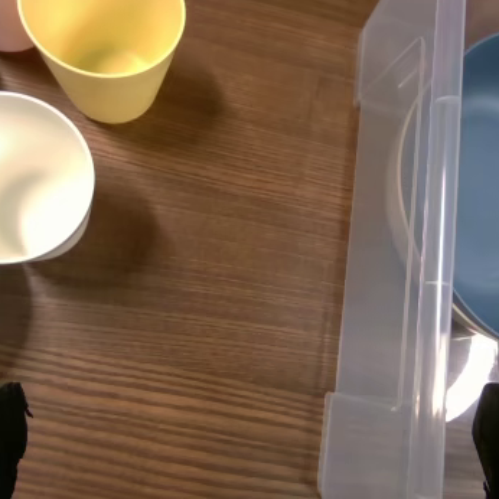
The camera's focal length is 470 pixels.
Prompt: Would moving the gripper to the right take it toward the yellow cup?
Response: no

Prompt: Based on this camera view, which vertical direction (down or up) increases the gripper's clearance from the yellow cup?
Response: down

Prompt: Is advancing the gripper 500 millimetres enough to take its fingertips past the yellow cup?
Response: yes

